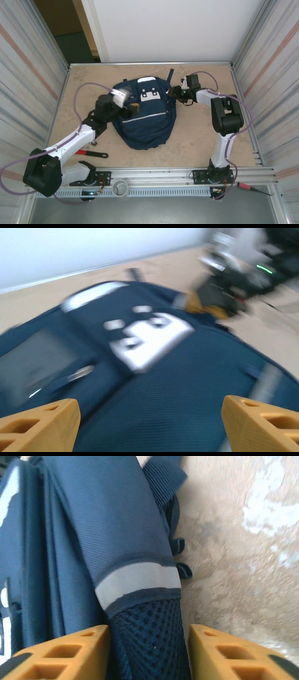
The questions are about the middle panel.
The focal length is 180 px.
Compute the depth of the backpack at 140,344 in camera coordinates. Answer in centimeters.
That's 24.2 centimeters.
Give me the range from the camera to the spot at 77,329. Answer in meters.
Close to 0.264 meters.
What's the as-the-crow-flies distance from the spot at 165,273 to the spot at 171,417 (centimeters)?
I get 44.5 centimeters.
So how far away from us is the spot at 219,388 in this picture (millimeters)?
I'd estimate 204 millimeters.
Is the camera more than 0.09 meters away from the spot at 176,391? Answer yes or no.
yes
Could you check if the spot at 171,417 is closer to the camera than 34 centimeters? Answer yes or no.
yes
